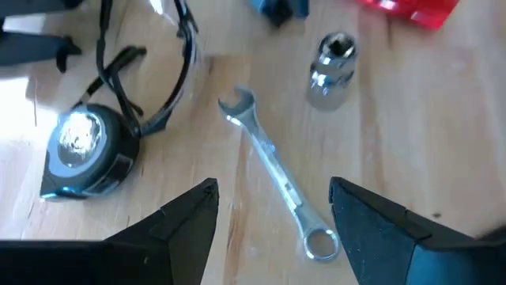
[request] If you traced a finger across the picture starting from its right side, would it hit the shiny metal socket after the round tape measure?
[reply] no
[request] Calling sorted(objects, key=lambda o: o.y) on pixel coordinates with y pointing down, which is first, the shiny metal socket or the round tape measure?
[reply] the shiny metal socket
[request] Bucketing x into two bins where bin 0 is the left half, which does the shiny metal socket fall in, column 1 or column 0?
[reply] column 1
